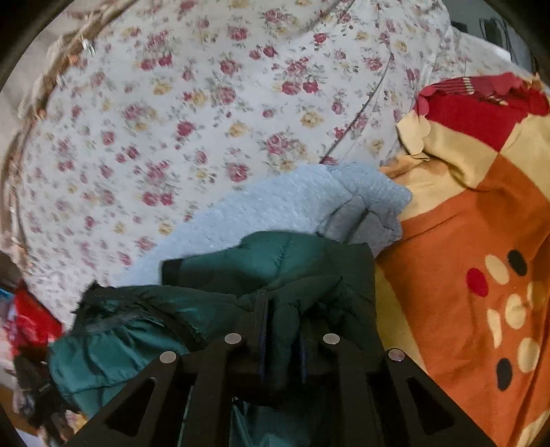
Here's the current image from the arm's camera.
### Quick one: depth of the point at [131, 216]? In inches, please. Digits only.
11.2

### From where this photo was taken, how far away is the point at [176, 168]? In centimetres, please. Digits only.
26.3

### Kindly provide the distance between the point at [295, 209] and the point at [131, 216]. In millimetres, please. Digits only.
262

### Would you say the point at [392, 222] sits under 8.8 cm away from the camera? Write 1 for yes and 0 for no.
0

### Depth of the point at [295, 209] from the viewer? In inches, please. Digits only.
9.0

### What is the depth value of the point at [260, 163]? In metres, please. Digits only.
0.260

